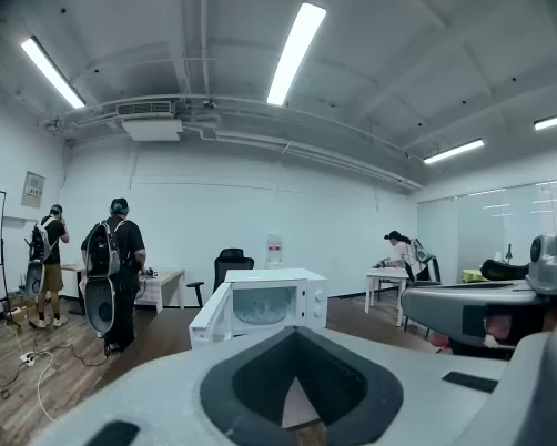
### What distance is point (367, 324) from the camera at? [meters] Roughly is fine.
0.72 m

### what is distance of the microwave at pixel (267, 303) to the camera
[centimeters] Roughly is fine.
70 cm

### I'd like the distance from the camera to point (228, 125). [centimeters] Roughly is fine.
269 cm

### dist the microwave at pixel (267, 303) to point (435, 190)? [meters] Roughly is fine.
5.13 m

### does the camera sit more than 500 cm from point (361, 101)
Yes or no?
no

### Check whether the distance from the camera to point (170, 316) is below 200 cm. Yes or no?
yes

